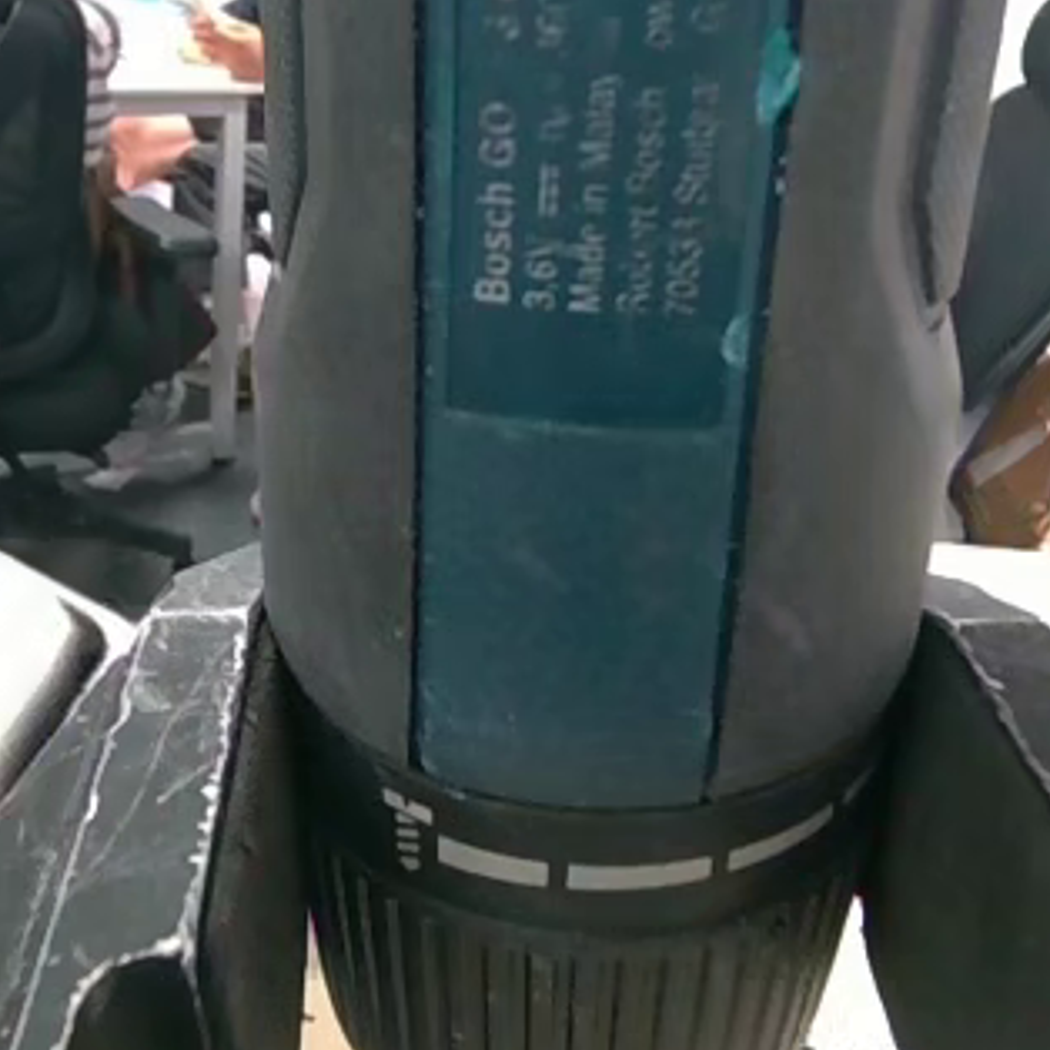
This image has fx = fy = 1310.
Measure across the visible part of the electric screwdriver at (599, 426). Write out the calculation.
Real size ≈ 3.6 cm
Endpoints: (265, 426), (954, 426)
Apparent size = 954 − 265 = 689 px
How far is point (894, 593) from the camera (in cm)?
7.0
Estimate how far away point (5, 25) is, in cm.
118.4
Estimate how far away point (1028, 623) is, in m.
0.08
